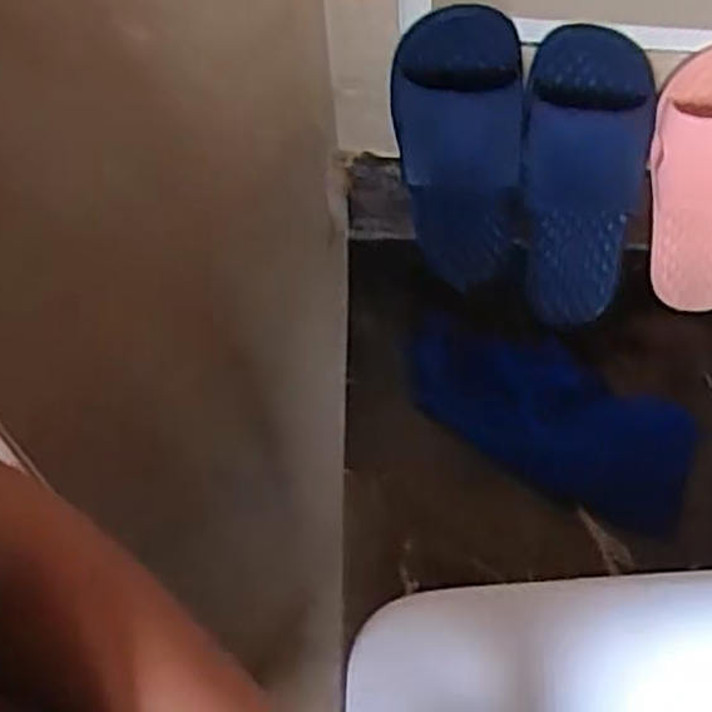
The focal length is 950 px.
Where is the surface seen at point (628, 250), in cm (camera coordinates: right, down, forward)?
(26.9, -10.5, 90.9)

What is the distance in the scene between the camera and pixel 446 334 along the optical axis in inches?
35.99

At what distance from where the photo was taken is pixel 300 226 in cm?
94.9

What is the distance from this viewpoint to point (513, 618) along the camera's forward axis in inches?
25.31

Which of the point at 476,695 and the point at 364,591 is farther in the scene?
the point at 364,591

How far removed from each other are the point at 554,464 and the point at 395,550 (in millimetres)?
200

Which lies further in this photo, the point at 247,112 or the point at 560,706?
the point at 247,112

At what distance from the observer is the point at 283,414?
3.717ft

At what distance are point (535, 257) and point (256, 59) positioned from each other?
312 mm

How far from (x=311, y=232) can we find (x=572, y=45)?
1.111ft

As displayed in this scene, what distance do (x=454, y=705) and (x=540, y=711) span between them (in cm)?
5.7

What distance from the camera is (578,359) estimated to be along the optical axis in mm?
892

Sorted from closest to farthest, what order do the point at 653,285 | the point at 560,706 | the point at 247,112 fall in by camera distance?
1. the point at 560,706
2. the point at 247,112
3. the point at 653,285

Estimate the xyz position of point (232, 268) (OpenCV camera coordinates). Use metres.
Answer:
(-0.099, -0.073, 0.795)

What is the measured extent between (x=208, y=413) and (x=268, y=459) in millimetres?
339

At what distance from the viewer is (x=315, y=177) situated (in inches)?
34.73

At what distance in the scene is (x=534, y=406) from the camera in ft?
2.80

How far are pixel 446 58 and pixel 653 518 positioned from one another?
0.48 m

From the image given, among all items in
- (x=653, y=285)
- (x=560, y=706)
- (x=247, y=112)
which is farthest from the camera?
(x=653, y=285)

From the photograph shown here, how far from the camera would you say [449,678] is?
2.084 feet

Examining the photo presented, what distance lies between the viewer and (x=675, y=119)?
0.74 meters

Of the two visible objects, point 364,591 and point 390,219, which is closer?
point 364,591

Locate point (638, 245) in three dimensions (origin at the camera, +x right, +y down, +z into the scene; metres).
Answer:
(0.279, -0.110, 0.905)
